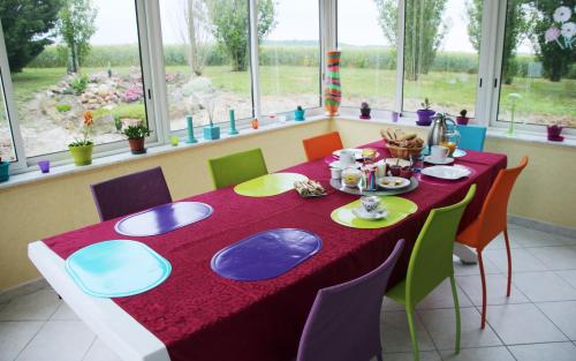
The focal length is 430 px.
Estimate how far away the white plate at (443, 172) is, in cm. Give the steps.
Edges: (421, 173), (471, 171)
Real size ~ 30.1 cm
Apparent size = sqrt((471 - 421)**2 + (173 - 171)**2) = 50 px
Depth = focal length * real size / apparent size = 430 * 30.1 / 50 = 258.9 cm
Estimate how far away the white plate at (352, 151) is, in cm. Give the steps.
Edges: (332, 153), (361, 153)
Real size ~ 20.5 cm
Apparent size = 361 - 332 = 29 px
Depth = focal length * real size / apparent size = 430 * 20.5 / 29 = 304.0 cm
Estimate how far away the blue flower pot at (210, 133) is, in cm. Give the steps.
Edges: (203, 132), (220, 132)
Real size ~ 14.7 cm
Apparent size = 220 - 203 = 17 px
Depth = focal length * real size / apparent size = 430 * 14.7 / 17 = 371.8 cm
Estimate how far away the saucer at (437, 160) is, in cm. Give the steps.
Edges: (423, 159), (454, 162)
Real size ~ 19.8 cm
Apparent size = sqrt((454 - 423)**2 + (162 - 159)**2) = 31 px
Depth = focal length * real size / apparent size = 430 * 19.8 / 31 = 274.6 cm
